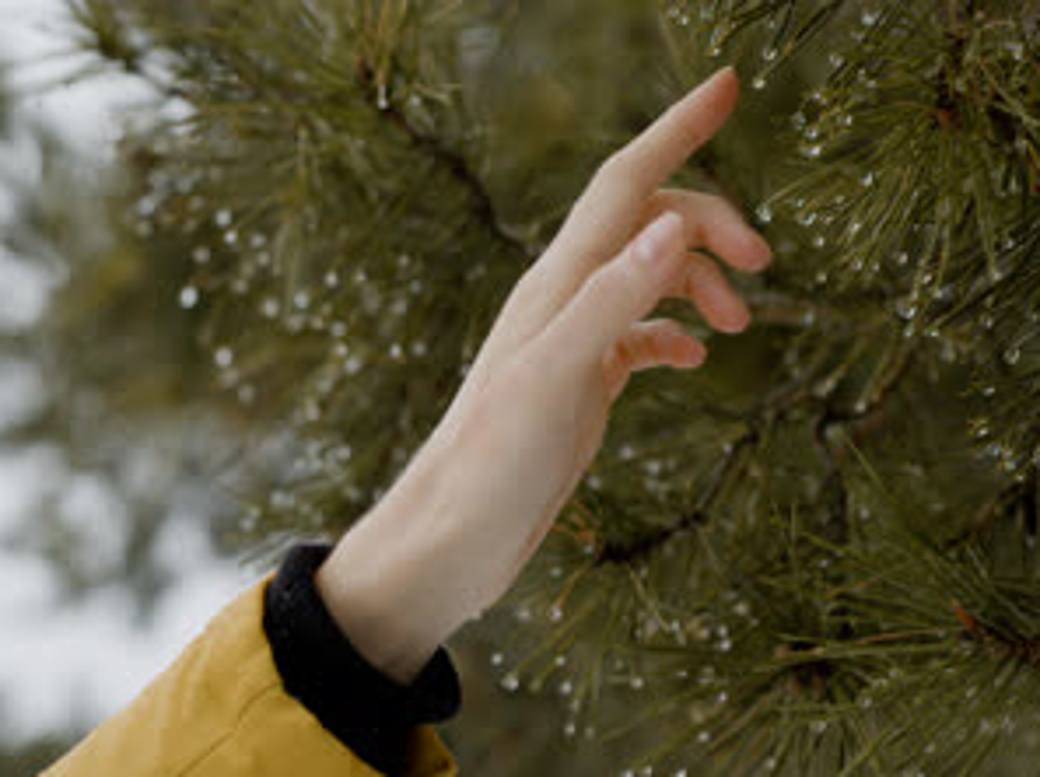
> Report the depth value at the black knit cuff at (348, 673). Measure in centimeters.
61.0
